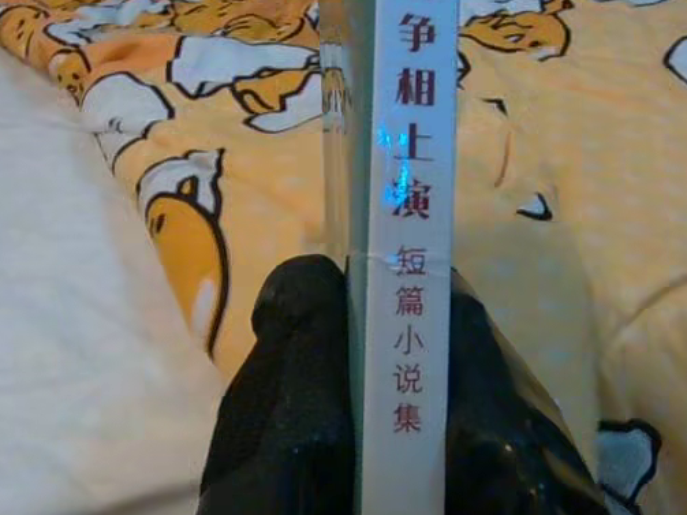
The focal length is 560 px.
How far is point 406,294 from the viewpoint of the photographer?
0.061 metres

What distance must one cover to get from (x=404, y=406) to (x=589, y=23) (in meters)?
0.598

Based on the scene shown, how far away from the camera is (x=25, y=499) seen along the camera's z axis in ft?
0.870

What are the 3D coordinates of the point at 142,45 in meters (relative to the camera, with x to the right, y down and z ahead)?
(-0.189, -0.199, 0.515)

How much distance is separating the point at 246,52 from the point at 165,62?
0.250 feet

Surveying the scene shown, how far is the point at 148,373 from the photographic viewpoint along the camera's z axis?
1.018 ft

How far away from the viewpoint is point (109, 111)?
44.8cm

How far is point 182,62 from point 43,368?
0.295 metres

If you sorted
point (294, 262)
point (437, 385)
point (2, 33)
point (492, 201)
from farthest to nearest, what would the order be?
1. point (2, 33)
2. point (492, 201)
3. point (294, 262)
4. point (437, 385)

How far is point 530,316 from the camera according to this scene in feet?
0.870

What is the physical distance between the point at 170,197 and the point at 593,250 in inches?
9.97

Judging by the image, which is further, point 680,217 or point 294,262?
point 680,217

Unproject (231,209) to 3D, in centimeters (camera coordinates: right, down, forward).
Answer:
(-6.4, -2.7, 31.7)

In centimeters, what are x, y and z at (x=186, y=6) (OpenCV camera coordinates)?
(-22.0, -35.2, 76.9)

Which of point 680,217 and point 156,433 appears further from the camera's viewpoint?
point 680,217

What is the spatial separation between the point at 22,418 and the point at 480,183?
293mm

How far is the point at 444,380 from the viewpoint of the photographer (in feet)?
0.203

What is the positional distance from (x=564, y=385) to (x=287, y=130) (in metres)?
0.246

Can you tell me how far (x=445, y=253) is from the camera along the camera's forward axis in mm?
61

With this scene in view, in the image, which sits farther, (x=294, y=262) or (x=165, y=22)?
(x=165, y=22)

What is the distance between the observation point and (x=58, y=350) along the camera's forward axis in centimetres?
33.0

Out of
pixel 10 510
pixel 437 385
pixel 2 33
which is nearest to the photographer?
pixel 437 385

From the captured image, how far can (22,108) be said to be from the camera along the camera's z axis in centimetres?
60.1
